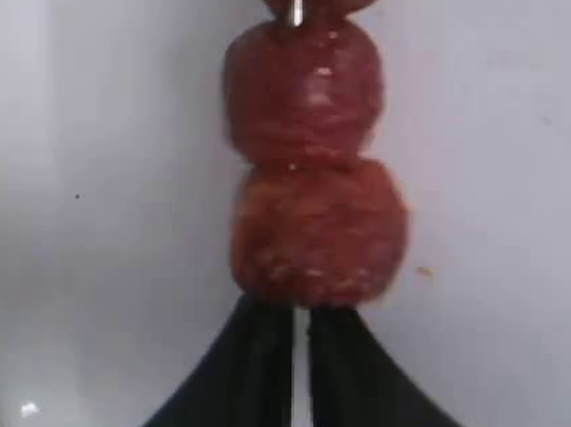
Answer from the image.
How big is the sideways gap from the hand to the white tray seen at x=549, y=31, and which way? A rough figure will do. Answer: right by 4 centimeters
